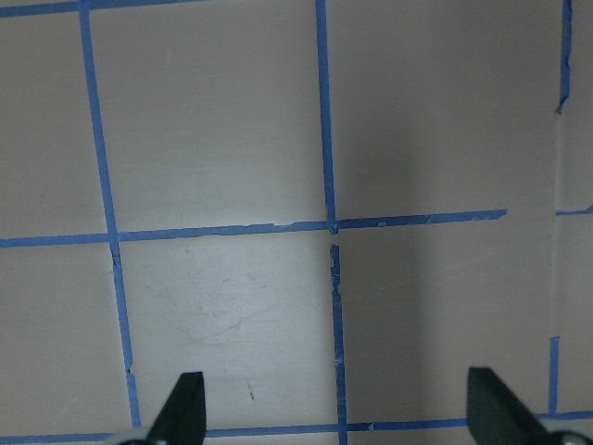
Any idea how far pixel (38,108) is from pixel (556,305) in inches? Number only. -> 23.5
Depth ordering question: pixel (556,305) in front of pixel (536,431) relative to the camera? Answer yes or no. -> No
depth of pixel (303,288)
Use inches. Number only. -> 18.7
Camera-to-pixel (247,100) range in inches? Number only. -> 17.5
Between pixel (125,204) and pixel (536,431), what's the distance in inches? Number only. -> 17.3
